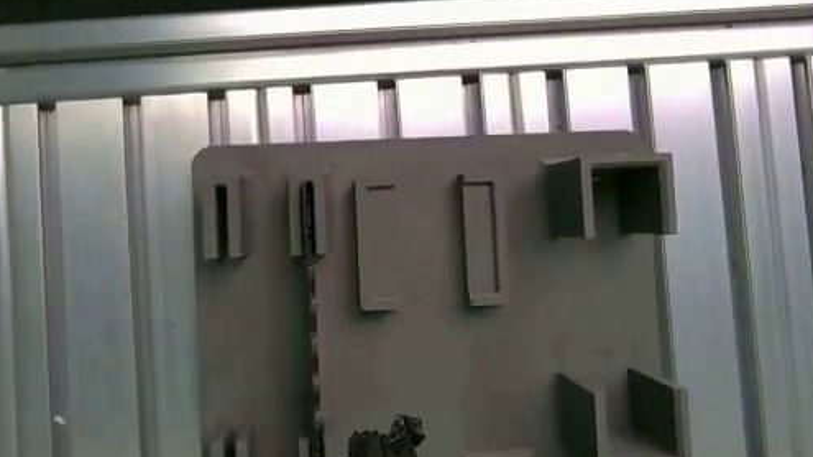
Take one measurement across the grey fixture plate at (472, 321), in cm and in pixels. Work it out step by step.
Real span ≈ 20.9 cm
Edge pixels: (201, 353), (663, 335)
Span in the image = sqrt((663 - 201)^2 + (353 - 335)^2) = 462 px
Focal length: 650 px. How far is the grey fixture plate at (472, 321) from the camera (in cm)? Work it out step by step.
Distance from the camera = focal length * real span / span in the image = 650 * 20.9 / 462 = 29.4 cm
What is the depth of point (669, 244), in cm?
30.2
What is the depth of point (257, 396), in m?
0.288
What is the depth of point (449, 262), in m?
0.292
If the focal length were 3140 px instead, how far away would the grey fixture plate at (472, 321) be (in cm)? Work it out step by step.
Distance from the camera = focal length * real span / span in the image = 3140 * 20.9 / 462 = 142.0 cm
